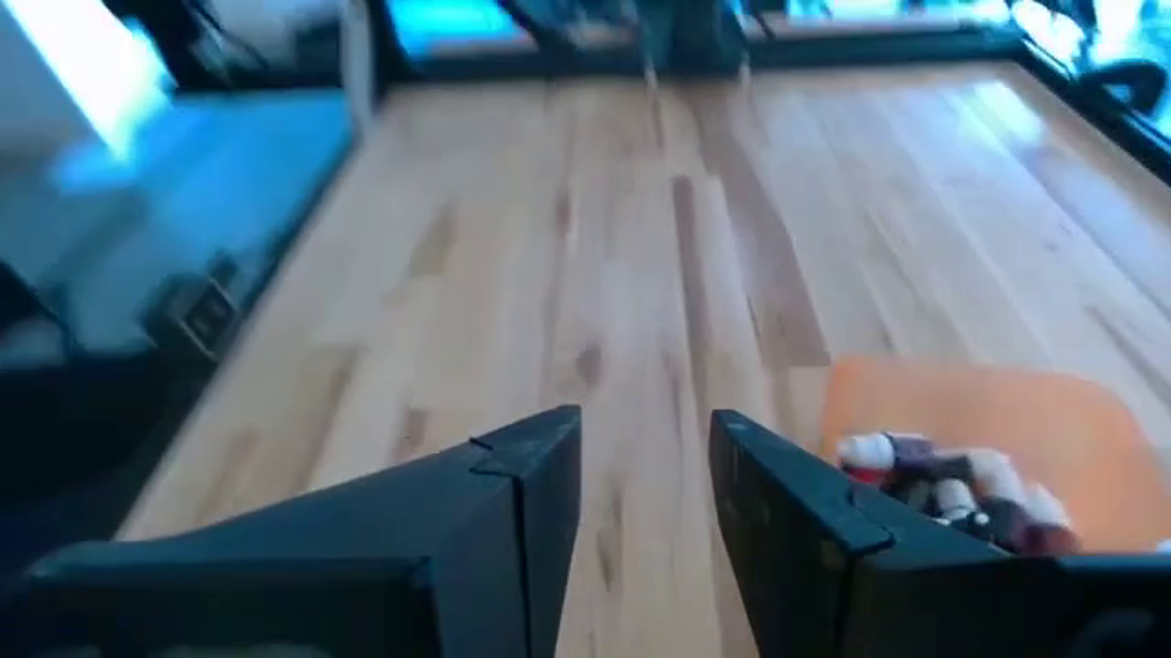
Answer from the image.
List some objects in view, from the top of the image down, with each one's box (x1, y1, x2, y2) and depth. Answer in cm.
1. orange plastic tray: [820, 356, 1171, 552], 33.4 cm
2. small bottle: [838, 431, 937, 484], 28.5 cm
3. small bottle: [968, 450, 1030, 552], 27.2 cm
4. small bottle: [935, 479, 992, 541], 27.4 cm
5. small bottle: [1021, 484, 1080, 556], 25.5 cm

